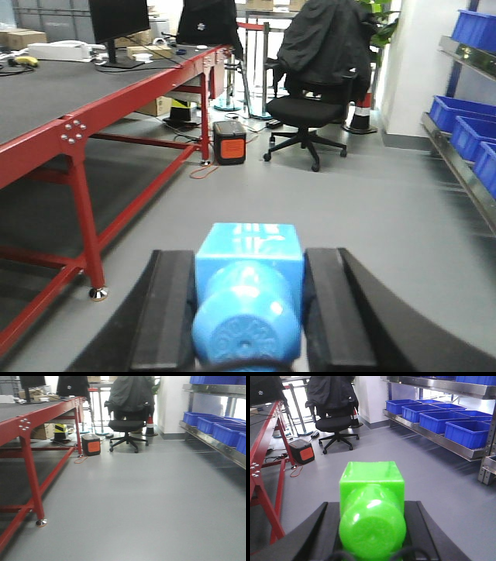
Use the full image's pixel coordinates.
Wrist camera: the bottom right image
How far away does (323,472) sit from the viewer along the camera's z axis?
2.224 m

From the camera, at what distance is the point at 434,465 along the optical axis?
7.086 feet

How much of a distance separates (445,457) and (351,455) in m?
1.154

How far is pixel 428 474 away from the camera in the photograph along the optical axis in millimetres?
2020

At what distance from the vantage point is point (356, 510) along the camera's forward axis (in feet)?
0.276

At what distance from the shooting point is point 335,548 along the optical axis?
8.1 cm

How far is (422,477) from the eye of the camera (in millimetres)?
1974

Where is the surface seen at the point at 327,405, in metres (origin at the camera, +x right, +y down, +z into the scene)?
(-0.563, -0.750, 2.699)

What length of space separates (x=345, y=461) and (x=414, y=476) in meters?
0.863

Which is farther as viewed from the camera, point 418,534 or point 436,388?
point 436,388

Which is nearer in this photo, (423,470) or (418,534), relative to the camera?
(418,534)

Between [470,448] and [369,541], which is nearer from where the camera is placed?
[369,541]

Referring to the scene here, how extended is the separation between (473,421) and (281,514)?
199.0cm

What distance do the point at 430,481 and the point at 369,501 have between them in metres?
1.947

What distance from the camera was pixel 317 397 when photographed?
102.86 inches

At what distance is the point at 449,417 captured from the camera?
2369 millimetres

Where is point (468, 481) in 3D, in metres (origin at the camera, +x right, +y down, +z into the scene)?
(0.957, 0.208, 1.865)

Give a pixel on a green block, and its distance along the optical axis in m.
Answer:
[372,488], 0.095 m
